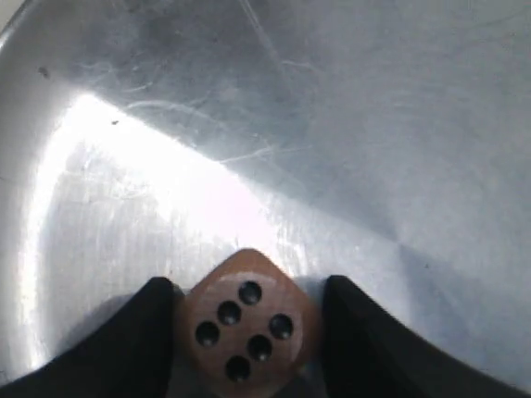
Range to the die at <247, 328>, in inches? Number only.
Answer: 4.1
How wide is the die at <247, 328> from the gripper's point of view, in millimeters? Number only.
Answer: 30
